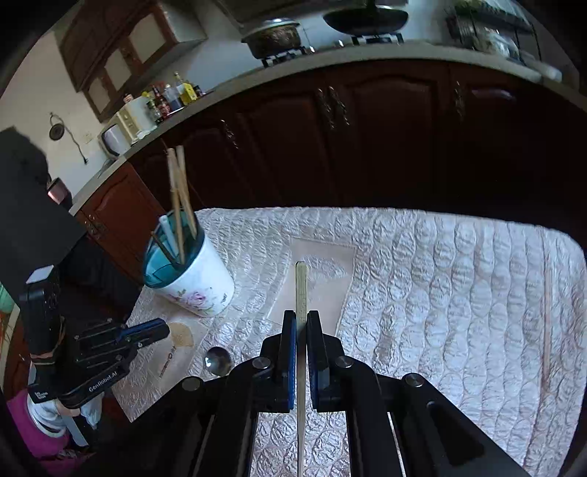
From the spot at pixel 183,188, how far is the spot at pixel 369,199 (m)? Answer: 0.786 m
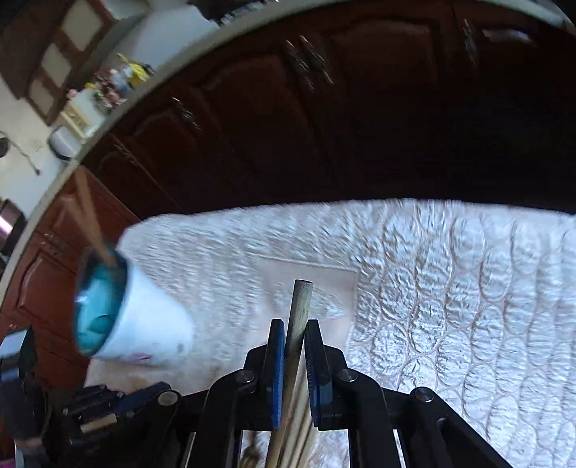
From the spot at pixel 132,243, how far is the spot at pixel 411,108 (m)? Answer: 0.725 m
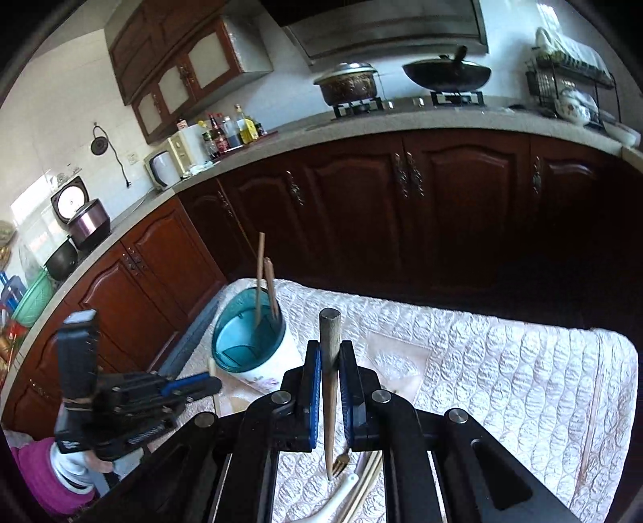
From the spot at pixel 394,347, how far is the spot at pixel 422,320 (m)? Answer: 0.058 m
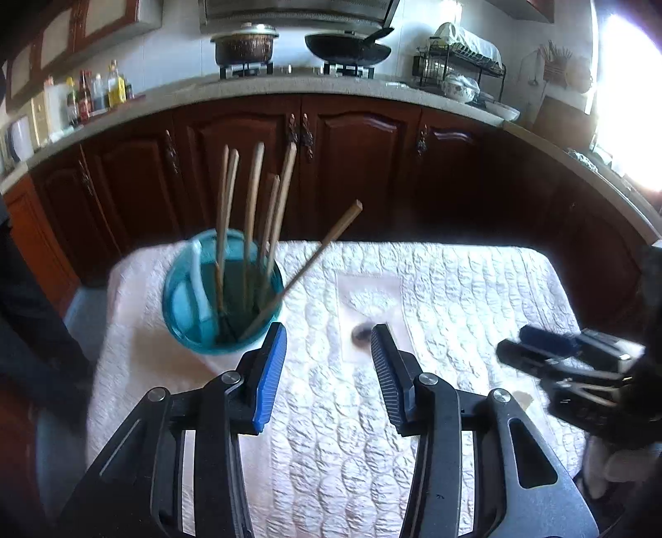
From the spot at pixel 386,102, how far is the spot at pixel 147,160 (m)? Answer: 0.799 m
